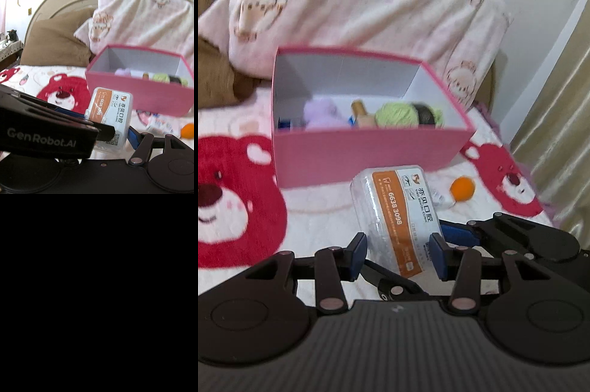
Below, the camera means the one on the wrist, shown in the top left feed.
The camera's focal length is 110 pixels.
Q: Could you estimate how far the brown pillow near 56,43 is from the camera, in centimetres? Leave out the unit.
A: 50
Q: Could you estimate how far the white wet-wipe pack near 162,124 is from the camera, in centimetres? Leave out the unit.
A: 22
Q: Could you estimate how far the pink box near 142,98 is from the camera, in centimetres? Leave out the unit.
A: 26
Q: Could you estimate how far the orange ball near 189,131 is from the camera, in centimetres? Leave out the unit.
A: 19
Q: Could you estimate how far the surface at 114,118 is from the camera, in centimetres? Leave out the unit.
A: 13
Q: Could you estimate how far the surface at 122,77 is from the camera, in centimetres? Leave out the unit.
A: 24
